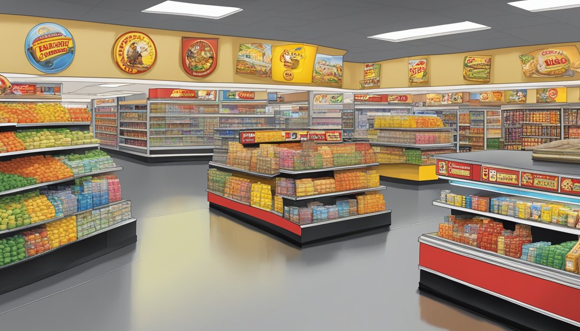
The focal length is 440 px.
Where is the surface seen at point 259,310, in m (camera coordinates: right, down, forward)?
(-0.27, 1.26, 3.85)

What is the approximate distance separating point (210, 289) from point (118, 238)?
6.31 ft

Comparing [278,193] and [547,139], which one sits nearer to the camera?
[278,193]

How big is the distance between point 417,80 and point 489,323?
11695 millimetres

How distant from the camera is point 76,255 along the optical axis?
494 cm

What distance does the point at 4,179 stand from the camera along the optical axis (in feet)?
14.2

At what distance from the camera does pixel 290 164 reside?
6.22 metres

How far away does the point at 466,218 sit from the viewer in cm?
424

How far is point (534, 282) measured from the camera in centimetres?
338

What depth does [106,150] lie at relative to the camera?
17.6 metres

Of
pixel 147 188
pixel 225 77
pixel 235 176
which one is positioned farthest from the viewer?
pixel 225 77

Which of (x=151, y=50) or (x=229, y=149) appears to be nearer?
(x=229, y=149)

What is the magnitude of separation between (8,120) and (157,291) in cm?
237

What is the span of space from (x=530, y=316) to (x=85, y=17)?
32.4 ft

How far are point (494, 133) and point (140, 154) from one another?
1099cm

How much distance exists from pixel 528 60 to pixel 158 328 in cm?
1211

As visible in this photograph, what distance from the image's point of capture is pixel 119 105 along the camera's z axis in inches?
655

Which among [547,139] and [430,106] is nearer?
[547,139]

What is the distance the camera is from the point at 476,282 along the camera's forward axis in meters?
3.82

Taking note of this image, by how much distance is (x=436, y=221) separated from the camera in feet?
23.7

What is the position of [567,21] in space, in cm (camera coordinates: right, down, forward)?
(571, -298, 919)

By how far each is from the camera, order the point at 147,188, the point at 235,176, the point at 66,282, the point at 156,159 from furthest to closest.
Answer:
the point at 156,159, the point at 147,188, the point at 235,176, the point at 66,282

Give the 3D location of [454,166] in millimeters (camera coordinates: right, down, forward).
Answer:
(1512, 10, 4095)
